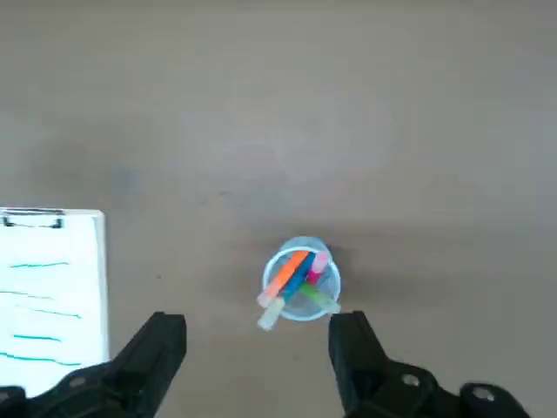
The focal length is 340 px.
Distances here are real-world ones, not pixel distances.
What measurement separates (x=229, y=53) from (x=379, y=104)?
0.723ft

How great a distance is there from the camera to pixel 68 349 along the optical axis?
528 millimetres

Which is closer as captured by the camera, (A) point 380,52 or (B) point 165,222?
(A) point 380,52

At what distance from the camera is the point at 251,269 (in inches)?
19.41

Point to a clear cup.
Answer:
(301, 280)

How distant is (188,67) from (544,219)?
53.3 cm

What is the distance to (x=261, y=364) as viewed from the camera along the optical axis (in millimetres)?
505

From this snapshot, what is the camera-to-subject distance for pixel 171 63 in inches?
18.74

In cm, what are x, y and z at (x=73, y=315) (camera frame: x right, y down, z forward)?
(-32.5, 16.1, 52.2)

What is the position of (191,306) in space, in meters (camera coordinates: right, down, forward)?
(-0.134, 0.142, 0.506)

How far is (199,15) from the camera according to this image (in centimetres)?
46.7

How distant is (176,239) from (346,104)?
311 millimetres

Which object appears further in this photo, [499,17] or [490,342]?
[490,342]

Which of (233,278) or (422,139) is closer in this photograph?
(422,139)

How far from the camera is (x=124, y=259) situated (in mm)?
509

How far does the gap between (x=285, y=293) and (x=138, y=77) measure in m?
0.368

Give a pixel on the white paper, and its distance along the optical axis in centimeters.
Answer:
[48,293], 52.3 centimeters

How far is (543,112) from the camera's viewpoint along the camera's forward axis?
0.439 m

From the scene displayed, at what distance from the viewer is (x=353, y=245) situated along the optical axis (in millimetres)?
477
